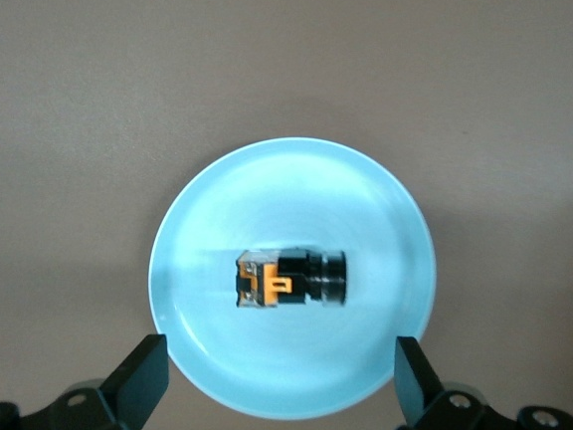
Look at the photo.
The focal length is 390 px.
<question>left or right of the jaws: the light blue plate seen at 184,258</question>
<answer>Left</answer>
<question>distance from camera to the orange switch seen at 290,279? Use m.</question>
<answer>0.228 m</answer>
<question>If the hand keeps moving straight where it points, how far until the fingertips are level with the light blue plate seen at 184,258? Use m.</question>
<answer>0.088 m</answer>
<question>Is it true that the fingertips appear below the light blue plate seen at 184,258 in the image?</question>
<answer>Yes</answer>
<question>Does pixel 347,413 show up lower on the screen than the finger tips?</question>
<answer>Yes</answer>
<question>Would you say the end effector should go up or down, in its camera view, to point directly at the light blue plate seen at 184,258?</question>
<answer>Up</answer>
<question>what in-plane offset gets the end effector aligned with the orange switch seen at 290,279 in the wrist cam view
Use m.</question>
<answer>Right: 0.002 m, up: 0.017 m</answer>
